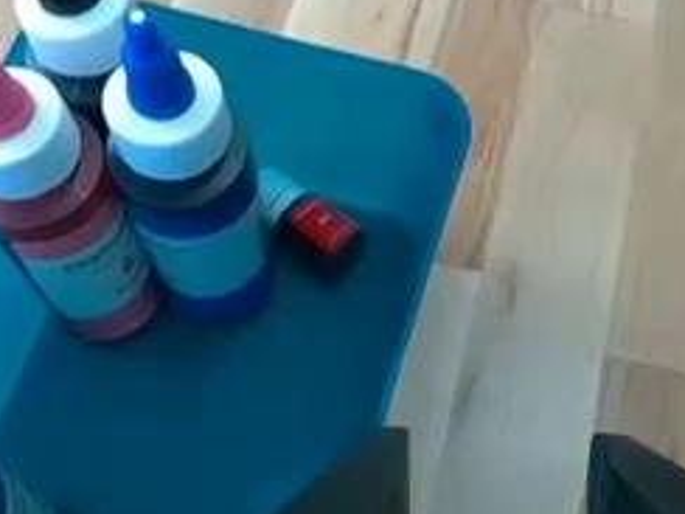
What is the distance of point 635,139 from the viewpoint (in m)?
0.319

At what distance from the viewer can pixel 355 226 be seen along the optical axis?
0.286 m

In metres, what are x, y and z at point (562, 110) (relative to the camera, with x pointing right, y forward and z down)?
(0.080, 0.325, -0.052)

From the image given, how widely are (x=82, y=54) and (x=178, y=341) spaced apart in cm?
9.7

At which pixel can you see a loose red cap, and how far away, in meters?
(324, 228), 0.285 meters

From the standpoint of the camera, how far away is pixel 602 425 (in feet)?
0.891

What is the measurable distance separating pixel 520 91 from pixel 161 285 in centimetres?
14.5

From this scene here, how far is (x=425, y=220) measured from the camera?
0.295 m

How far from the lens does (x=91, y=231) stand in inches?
9.12

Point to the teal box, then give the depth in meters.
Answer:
(343, 141), 0.277 meters

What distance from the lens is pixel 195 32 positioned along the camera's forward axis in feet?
0.838

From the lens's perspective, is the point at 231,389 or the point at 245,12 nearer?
the point at 231,389

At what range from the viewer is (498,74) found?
13.10 inches

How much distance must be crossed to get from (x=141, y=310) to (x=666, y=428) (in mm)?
164

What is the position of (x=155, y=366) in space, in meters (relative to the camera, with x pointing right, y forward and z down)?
(-0.056, 0.285, 0.034)

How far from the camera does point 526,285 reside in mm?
294

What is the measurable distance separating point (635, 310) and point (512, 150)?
0.235ft

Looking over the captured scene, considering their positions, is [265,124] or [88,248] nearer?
[88,248]
